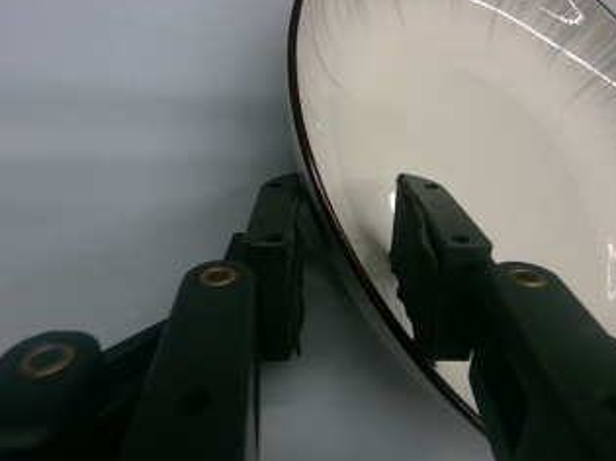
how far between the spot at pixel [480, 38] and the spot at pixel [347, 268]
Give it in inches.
5.4 in.
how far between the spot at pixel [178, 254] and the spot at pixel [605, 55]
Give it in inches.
7.4 in.
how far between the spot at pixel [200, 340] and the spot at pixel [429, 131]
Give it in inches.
4.6 in.
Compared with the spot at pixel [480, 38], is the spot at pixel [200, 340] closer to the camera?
Yes.
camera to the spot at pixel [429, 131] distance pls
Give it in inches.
5.8 in.
